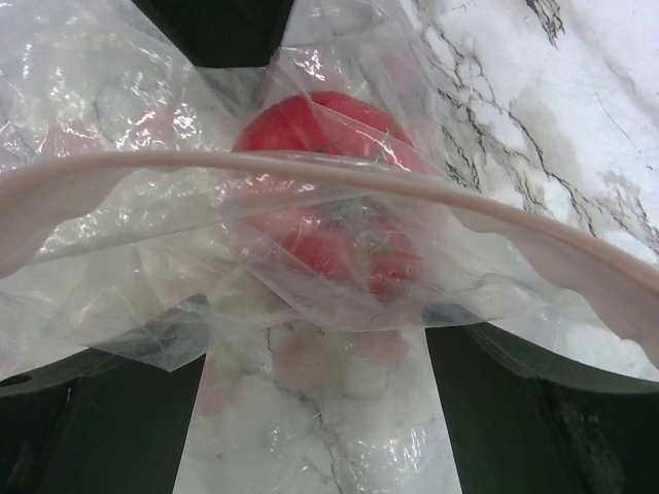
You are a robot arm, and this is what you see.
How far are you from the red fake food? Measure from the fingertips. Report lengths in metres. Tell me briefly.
Close to 0.043 m.
